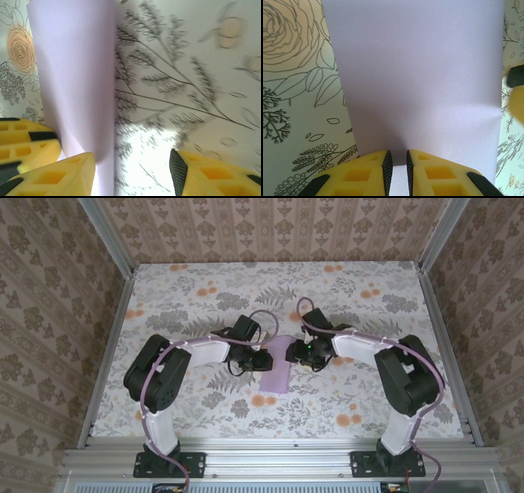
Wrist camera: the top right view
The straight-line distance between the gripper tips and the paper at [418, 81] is 0.046 metres.
